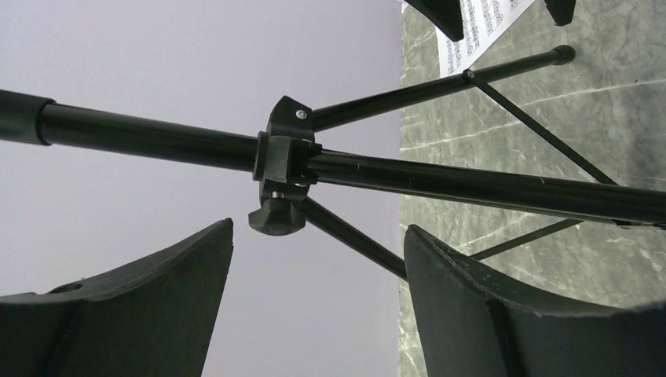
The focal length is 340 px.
1. Which one's nearer, the spot at pixel column 174, row 184 or the spot at pixel column 335, row 80?
The spot at pixel column 174, row 184
2. Need depth of the spot at pixel column 127, row 58 from the camera. Answer in mm.
~578 millimeters
3. Is the spot at pixel column 411, row 331 further back in the scene than the spot at pixel column 370, row 20? Return a boolean.
False
4. Camera-to-spot at pixel column 291, row 322 range (mm)?
~558 millimeters
5. how far is it the spot at pixel column 174, row 184 to the spot at pixel column 327, row 343
Answer in mm.
~365 millimeters
6. How far is the spot at pixel column 327, row 343 from where the picture was taken (mm)?
~563 millimeters
